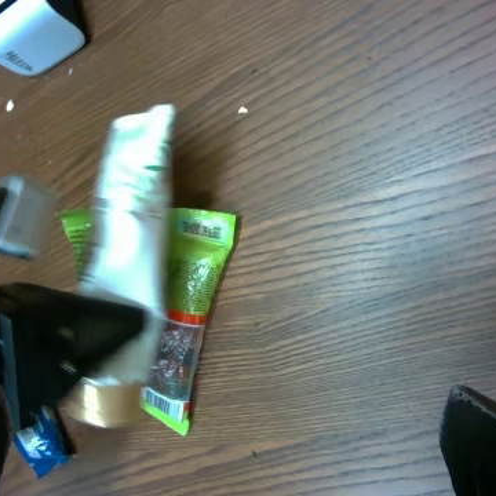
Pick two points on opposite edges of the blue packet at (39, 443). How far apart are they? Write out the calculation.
Real span: about 4.4 cm
Endpoints: (22, 455), (60, 430)
Span in the image = sqrt((60 - 22)^2 + (455 - 430)^2) = 45 px
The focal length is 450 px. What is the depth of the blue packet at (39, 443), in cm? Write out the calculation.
Distance from the camera = focal length * real span / span in the image = 450 * 4.4 / 45 = 44.0 cm
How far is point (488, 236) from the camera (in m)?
0.27
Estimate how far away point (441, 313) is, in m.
0.29
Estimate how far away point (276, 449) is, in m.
0.34
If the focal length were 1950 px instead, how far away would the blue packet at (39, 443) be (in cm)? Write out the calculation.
Distance from the camera = focal length * real span / span in the image = 1950 * 4.4 / 45 = 190.7 cm
